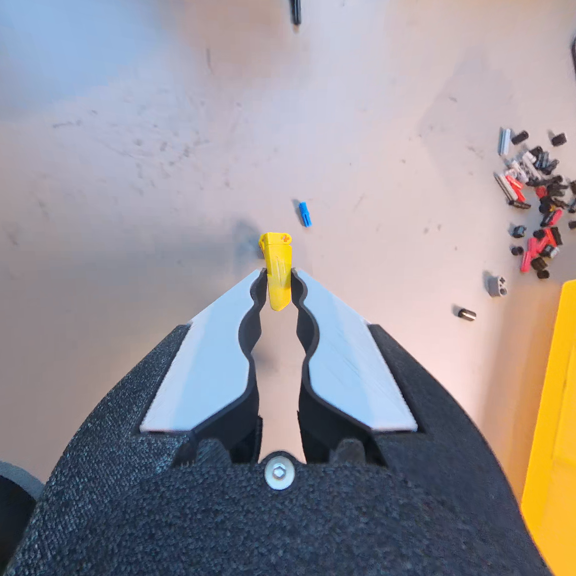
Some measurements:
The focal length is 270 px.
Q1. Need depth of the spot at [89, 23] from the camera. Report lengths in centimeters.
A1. It's about 16.9 cm away.

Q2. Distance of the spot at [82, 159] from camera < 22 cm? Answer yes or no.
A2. Yes.

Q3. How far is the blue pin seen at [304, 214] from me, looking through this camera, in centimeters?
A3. The depth is 17.7 cm.

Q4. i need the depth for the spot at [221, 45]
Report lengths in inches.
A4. Somewhere near 7.4 in.

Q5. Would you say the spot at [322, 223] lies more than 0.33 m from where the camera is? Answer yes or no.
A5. No.

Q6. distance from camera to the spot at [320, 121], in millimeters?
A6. 196 mm from the camera.

